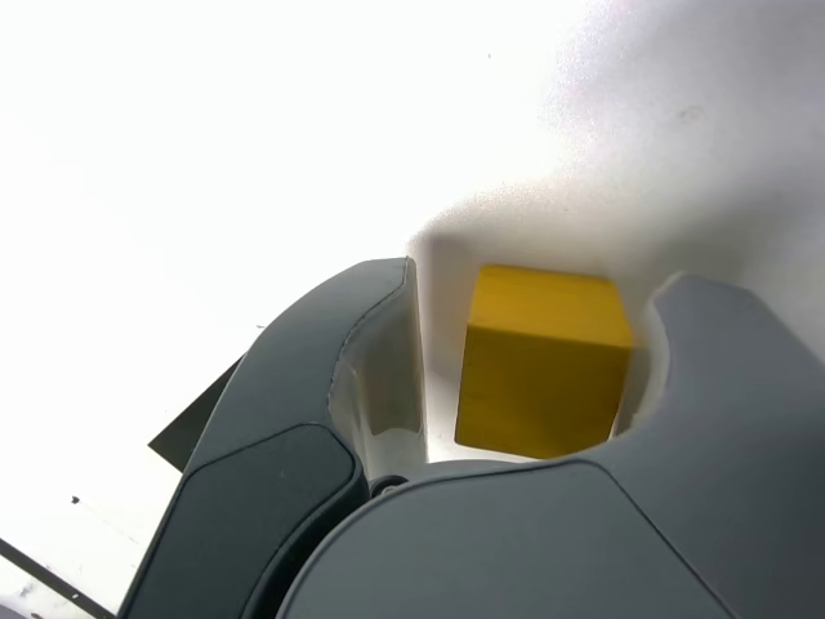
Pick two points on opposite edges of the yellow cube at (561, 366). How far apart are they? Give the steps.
Actual size ≈ 3.9 cm
Edges: (464, 354), (624, 374)
Apparent size = √((624 - 464)² + (374 - 354)²) = 161 px
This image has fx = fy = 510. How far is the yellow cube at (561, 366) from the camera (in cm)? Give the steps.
Depth = focal length · actual size / apparent size = 510 · 3.9 / 161 = 12.4 cm
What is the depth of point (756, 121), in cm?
12.5
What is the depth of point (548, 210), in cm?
14.7
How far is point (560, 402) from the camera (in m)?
0.129
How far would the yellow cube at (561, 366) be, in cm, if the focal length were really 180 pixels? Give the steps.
Depth = focal length · actual size / apparent size = 180 · 3.9 / 161 = 4.4 cm
